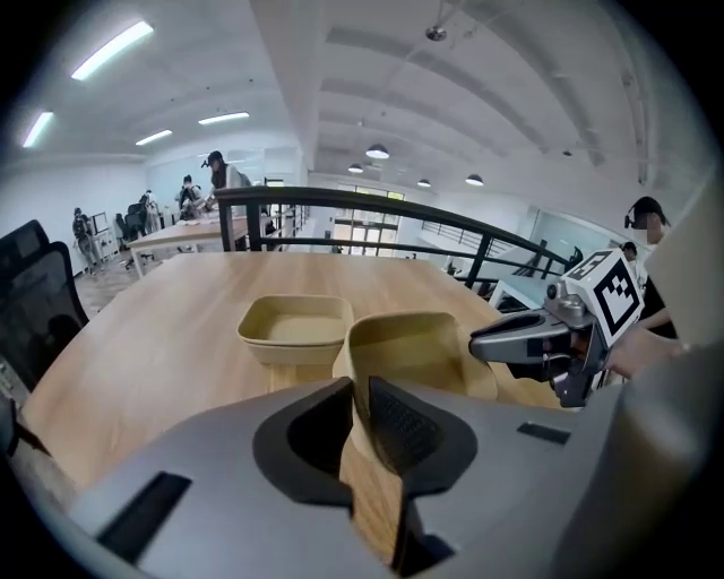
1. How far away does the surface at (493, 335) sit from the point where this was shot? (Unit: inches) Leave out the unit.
6.3
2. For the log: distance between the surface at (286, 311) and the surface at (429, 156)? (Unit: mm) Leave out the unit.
7541
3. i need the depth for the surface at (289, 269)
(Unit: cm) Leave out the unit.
53.6
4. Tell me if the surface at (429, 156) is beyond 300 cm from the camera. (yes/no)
yes
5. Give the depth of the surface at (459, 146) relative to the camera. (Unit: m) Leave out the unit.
3.996
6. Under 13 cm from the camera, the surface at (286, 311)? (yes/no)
no
